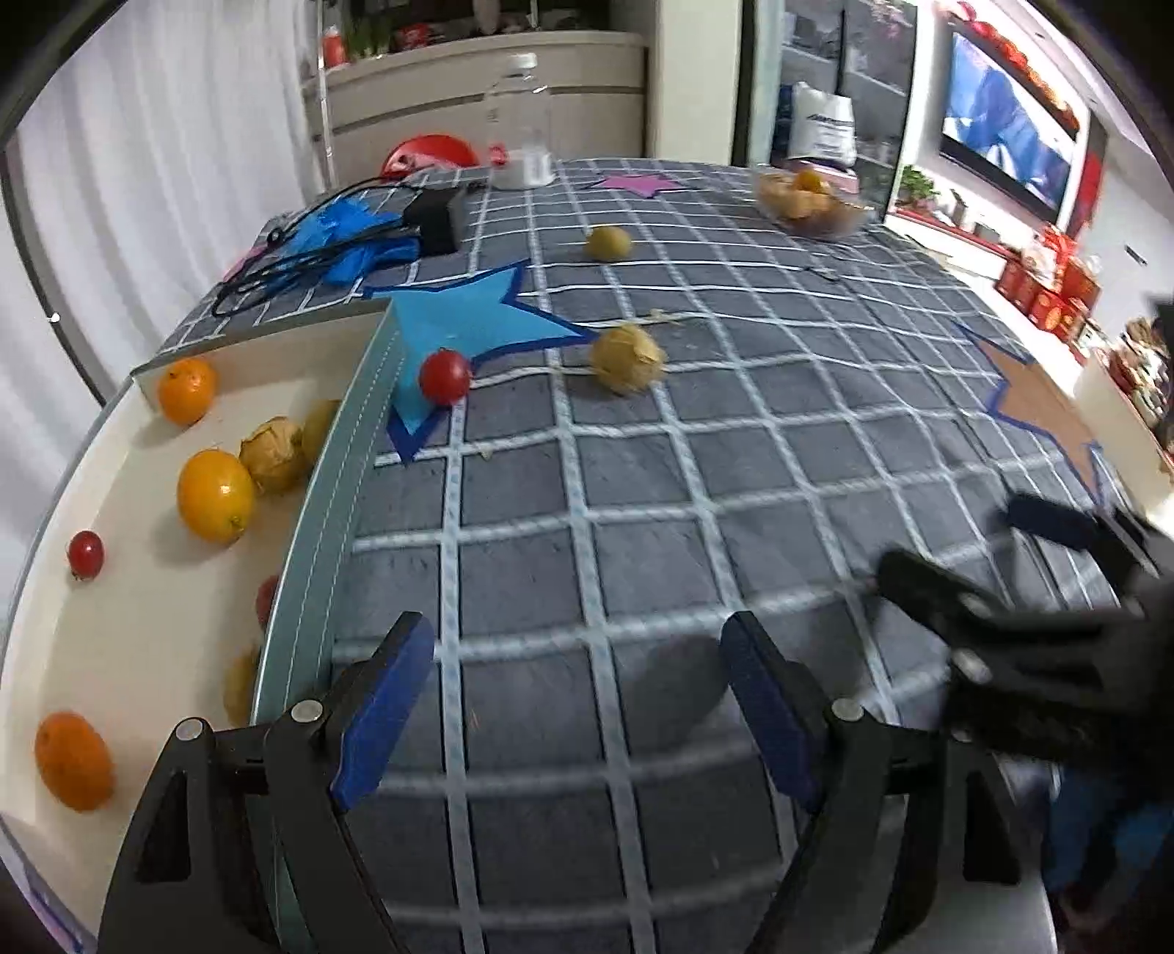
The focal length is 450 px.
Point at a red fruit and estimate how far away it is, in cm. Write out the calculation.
Pixel: (446, 376)
Edges: (425, 397), (464, 358)
Span in the image = √((464 - 425)² + (397 - 358)²) = 55 px
Actual span ≈ 2.2 cm
Depth = focal length × actual span / span in the image = 450 × 2.2 / 55 = 18.0 cm
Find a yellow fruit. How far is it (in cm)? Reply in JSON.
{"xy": [213, 492], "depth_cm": 11.7}
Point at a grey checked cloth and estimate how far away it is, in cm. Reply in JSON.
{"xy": [577, 793], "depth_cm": 9.5}
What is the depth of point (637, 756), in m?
0.100
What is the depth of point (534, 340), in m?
0.199
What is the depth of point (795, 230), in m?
0.314
